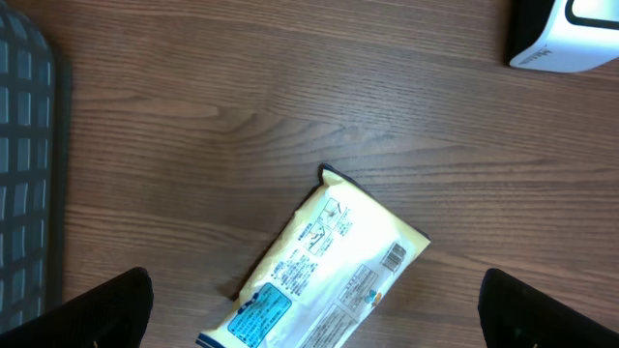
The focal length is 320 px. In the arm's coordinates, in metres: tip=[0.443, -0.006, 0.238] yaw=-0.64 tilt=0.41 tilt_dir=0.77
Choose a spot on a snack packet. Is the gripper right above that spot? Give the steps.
Snack packet: at (342, 251)
Spot straight below the gripper: (294, 194)
Offset right in the image: about 0.049 m
Offset up in the image: about -0.056 m
Image right, in the arm's axes = (cos(yaw), sin(yaw)) = (cos(-0.64), sin(-0.64)) = (0.802, -0.597)
Image up, in the arm's axes = (-sin(yaw), cos(yaw)) = (0.597, 0.802)
Move = offset right * image right + offset up * image up = 0.049 * (0.802, -0.597) + (-0.056) * (0.597, 0.802) = (0.006, -0.074) m
Target = tip + move = (0.443, -0.006) + (0.006, -0.074) = (0.449, -0.080) m
Distance to move = sqrt(0.006^2 + (-0.074)^2) = 0.074 m
Lined up (within 0.02 m)? 0.074 >= 0.02, so no
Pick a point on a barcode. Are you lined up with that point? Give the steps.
Barcode: at (394, 257)
Spot straight below the gripper: (294, 194)
Offset right in the image: about 0.098 m
Offset up in the image: about -0.058 m
Image right, in the arm's axes = (cos(yaw), sin(yaw)) = (cos(-0.64), sin(-0.64)) = (0.802, -0.597)
Image up, in the arm's axes = (-sin(yaw), cos(yaw)) = (0.597, 0.802)
Move = offset right * image right + offset up * image up = 0.098 * (0.802, -0.597) + (-0.058) * (0.597, 0.802) = (0.044, -0.105) m
Target = tip + move = (0.443, -0.006) + (0.044, -0.105) = (0.487, -0.111) m
Distance to move = sqrt(0.044^2 + (-0.105)^2) = 0.114 m
Lined up (within 0.02 m)? 0.114 >= 0.02, so no
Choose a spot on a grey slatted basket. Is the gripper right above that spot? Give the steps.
Grey slatted basket: at (33, 110)
Spot straight below the gripper: (294, 194)
Offset right in the image: about -0.216 m
Offset up in the image: about 0.075 m
Image right, in the arm's axes = (cos(yaw), sin(yaw)) = (cos(-0.64), sin(-0.64)) = (0.802, -0.597)
Image up, in the arm's axes = (-sin(yaw), cos(yaw)) = (0.597, 0.802)
Move = offset right * image right + offset up * image up = -0.216 * (0.802, -0.597) + 0.075 * (0.597, 0.802) = (-0.128, 0.189) m
Target = tip + move = (0.443, -0.006) + (-0.128, 0.189) = (0.315, 0.183) m
Distance to move = sqrt((-0.128)^2 + 0.189^2) = 0.228 m
Lined up (within 0.02 m)? 0.228 >= 0.02, so no
